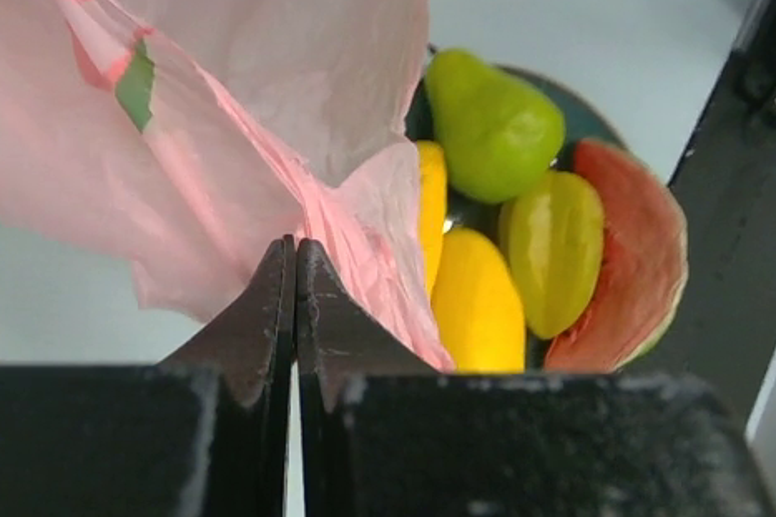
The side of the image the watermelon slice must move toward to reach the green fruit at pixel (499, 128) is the left.
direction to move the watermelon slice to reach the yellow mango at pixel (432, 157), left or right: left
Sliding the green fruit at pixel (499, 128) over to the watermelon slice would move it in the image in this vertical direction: down.
